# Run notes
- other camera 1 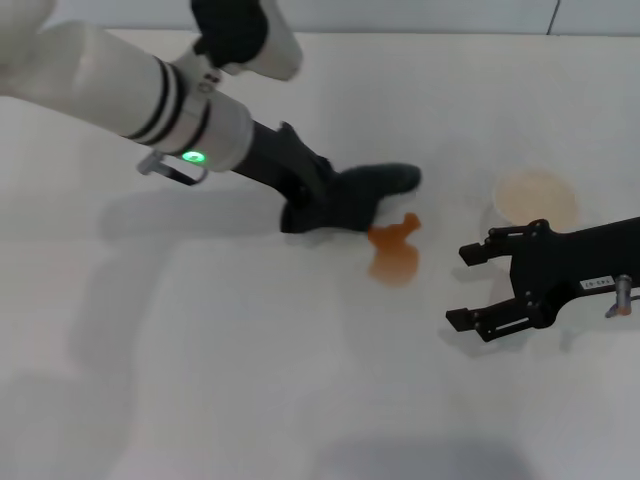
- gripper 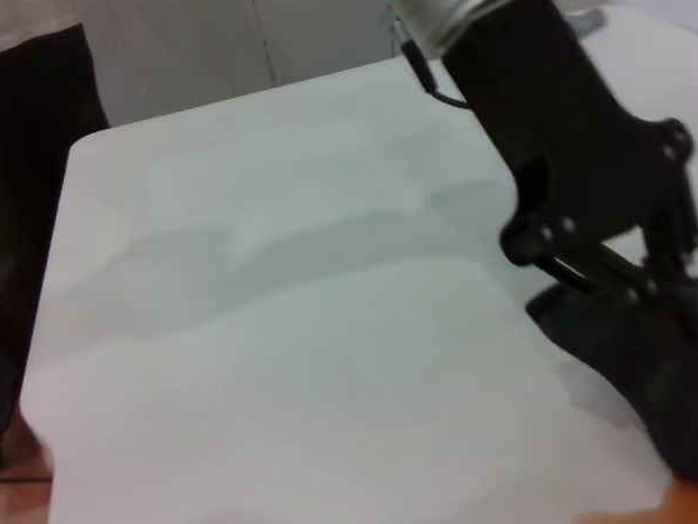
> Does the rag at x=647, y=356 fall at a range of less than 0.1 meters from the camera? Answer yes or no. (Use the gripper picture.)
no
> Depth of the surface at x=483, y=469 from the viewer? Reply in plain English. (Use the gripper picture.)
That's 0.305 meters.
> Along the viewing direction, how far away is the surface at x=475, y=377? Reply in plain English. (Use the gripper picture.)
Somewhere near 0.350 meters.
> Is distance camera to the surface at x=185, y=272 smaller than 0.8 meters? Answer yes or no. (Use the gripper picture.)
yes
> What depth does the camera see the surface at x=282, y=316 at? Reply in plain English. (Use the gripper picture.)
0.417 meters from the camera.
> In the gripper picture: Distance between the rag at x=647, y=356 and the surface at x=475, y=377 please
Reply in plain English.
~0.092 meters
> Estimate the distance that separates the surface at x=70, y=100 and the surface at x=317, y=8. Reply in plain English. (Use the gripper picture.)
Best guess: 0.750 meters.
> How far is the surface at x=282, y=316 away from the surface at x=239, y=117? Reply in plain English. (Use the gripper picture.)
I get 0.313 meters.
